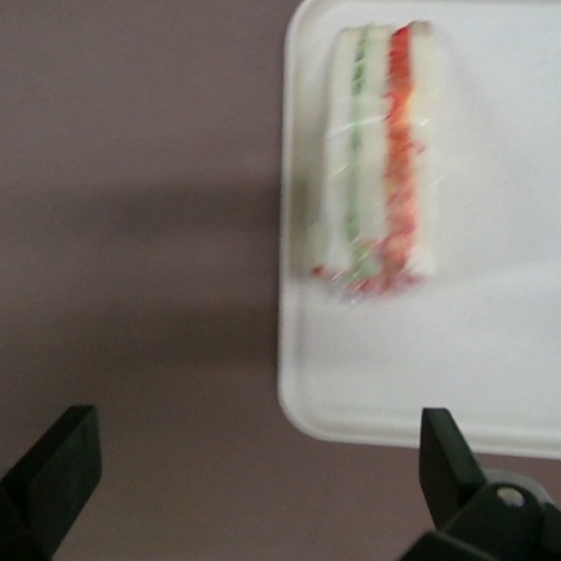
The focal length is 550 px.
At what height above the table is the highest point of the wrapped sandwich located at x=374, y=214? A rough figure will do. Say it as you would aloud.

seven centimetres

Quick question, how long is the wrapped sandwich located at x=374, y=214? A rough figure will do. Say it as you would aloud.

thirteen centimetres

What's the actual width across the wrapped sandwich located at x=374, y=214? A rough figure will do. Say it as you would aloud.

five centimetres

